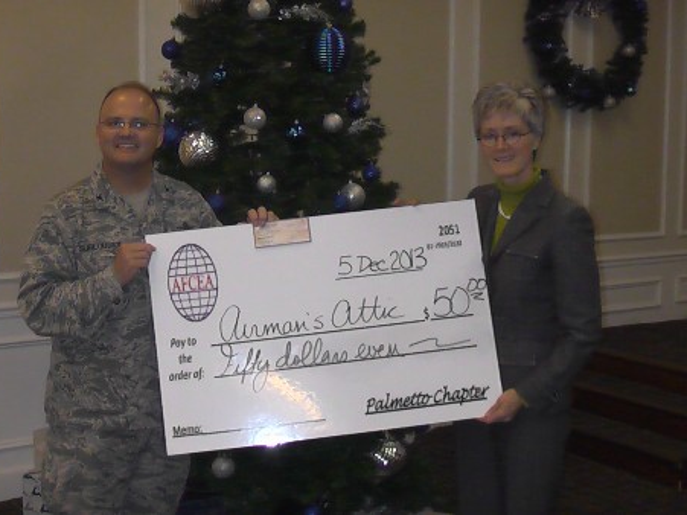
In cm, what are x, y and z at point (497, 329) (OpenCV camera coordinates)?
(35, 17, 208)

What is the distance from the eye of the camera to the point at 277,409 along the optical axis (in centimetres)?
217

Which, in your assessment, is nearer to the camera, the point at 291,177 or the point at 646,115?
the point at 291,177

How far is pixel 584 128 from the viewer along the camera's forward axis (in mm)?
6042

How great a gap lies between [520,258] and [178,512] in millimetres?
1691

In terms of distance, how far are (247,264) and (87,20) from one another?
2081 mm

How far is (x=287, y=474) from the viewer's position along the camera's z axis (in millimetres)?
2773

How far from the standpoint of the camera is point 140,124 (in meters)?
1.97

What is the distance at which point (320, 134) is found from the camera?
279 cm

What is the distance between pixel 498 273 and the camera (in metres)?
2.02

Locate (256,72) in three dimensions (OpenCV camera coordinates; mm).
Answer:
(-265, -566, 2733)

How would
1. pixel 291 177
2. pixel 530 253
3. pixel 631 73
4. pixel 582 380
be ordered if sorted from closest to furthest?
pixel 530 253 < pixel 291 177 < pixel 582 380 < pixel 631 73

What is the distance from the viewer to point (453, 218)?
2.20m

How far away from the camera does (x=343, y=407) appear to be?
7.19 ft

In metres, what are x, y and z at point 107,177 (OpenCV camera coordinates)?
(-0.54, -0.18, 2.02)

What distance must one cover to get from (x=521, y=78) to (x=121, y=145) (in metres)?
4.14

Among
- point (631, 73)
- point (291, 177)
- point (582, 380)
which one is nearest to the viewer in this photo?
point (291, 177)

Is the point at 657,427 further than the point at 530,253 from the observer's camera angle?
Yes

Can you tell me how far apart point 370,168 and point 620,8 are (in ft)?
12.5

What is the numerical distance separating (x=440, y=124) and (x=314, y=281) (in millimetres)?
3204

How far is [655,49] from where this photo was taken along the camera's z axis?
639cm

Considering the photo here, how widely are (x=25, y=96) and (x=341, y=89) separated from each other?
1558 millimetres

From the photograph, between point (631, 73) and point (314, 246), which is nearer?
point (314, 246)
